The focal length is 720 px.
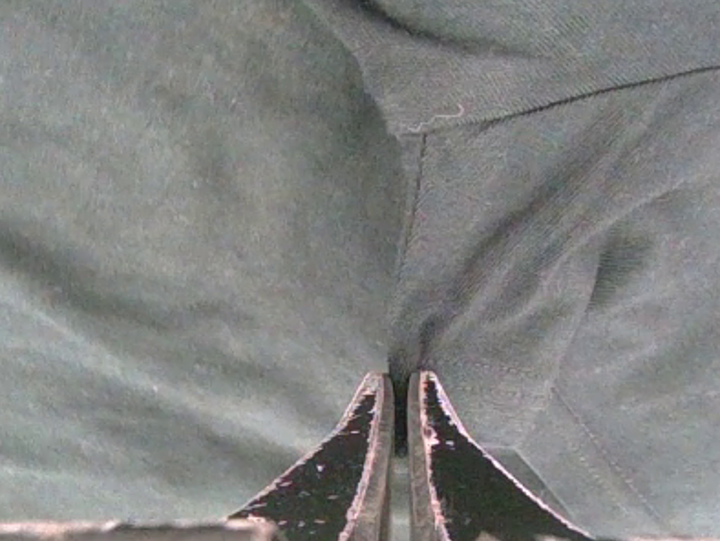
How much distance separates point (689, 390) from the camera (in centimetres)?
17.4

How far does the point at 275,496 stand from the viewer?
3.32 inches

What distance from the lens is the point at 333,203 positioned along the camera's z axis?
159 mm

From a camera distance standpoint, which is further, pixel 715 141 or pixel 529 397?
pixel 529 397

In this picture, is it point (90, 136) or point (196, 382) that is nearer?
point (90, 136)

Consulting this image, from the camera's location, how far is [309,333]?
7.00 inches

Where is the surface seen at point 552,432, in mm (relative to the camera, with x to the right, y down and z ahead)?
(50, 42, 183)

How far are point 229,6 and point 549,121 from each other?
65mm

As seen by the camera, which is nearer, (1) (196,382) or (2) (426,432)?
(2) (426,432)

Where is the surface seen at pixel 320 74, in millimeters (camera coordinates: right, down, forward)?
(-7, -38, 142)

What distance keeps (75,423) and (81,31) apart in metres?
0.100

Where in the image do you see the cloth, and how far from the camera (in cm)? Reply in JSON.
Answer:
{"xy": [112, 205], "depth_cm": 15.9}

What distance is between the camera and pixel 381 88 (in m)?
0.135

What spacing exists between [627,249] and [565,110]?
3.5 centimetres

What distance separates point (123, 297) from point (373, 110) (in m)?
0.075

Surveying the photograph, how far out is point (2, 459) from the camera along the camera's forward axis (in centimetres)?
19.5

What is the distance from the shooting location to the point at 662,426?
182 mm

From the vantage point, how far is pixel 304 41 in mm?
139
